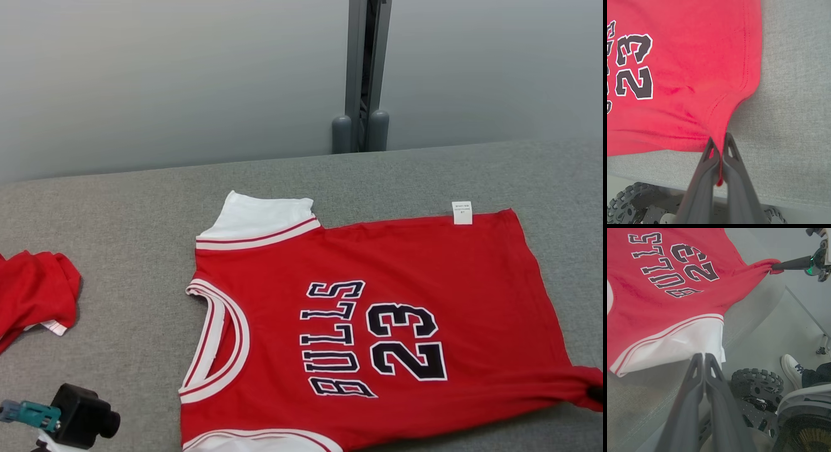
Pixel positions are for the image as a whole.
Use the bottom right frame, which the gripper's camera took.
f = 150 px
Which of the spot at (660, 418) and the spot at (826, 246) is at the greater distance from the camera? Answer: the spot at (826, 246)
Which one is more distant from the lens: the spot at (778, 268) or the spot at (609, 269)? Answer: the spot at (778, 268)
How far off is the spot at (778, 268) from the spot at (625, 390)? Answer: 0.354 meters
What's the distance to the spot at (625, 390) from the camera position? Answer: 0.180 meters
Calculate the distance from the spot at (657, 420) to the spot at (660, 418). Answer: 0.004 meters
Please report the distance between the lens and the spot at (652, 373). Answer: 0.206 meters
